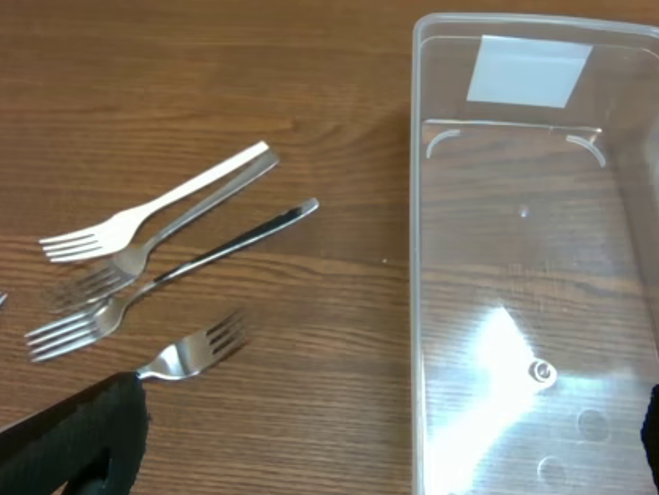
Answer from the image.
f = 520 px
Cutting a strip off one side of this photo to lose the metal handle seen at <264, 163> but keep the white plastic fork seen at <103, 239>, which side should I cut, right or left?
Right.

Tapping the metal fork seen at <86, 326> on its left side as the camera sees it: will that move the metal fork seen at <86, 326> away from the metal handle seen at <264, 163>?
No.

